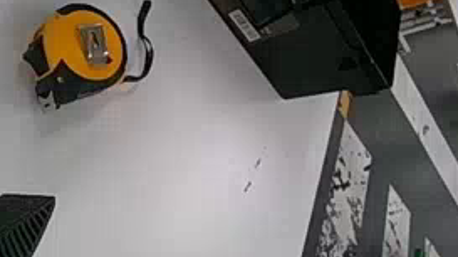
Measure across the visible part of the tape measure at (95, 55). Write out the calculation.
Real size ≈ 7.2 cm
Edges: (78, 4), (106, 88)
Apparent size = √((106 − 78)² + (88 − 4)²) = 89 px
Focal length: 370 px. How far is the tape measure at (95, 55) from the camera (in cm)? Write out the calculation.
Distance = focal length × real size / apparent size = 370 × 7.2 / 89 = 29.9 cm
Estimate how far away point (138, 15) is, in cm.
37.8
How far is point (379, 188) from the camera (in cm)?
253.2
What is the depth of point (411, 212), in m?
2.849
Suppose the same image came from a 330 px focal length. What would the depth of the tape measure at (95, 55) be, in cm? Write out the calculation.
Distance = focal length × real size / apparent size = 330 × 7.2 / 89 = 26.7 cm
